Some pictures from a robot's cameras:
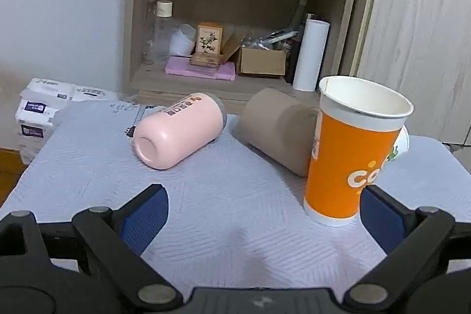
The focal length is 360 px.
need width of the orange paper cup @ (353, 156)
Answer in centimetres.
7.1 centimetres
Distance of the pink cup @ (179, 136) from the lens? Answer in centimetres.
37.6 centimetres
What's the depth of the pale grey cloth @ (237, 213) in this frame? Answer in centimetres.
34.1 centimetres
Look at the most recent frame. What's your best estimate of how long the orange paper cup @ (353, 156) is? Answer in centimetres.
14.2 centimetres
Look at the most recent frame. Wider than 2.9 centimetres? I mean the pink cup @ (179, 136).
yes
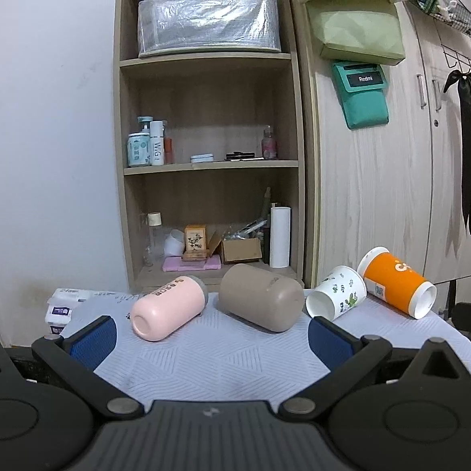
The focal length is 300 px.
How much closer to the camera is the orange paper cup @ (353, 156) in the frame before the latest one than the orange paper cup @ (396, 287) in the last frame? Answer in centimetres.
10.0 centimetres
